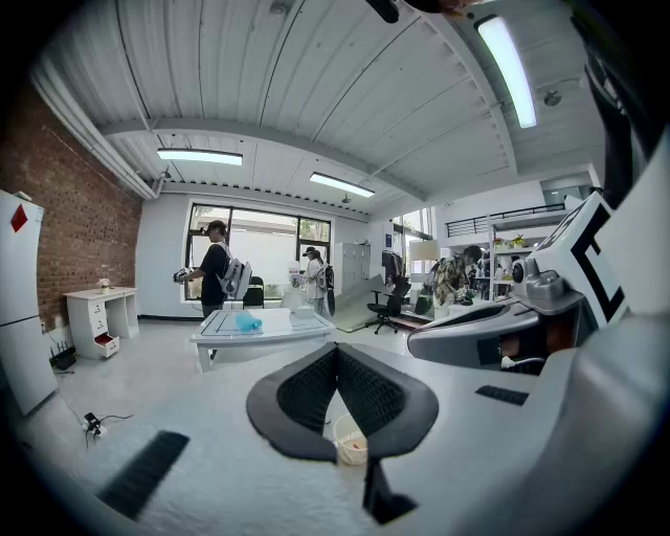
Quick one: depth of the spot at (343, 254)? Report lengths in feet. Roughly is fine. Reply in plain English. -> That's 13 feet.
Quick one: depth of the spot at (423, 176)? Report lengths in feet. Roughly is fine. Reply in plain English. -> That's 8 feet.
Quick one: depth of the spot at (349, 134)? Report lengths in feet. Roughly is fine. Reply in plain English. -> That's 6 feet.
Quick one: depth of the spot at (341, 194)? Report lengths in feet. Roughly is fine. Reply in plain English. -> That's 11 feet.
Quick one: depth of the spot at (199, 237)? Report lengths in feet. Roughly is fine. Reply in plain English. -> That's 9 feet.
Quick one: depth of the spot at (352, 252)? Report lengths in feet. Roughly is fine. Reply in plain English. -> That's 13 feet.
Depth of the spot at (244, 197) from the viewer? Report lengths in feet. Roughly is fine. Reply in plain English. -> Maybe 10 feet.
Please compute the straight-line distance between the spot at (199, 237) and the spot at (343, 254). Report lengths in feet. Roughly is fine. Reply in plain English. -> Just about 11 feet.
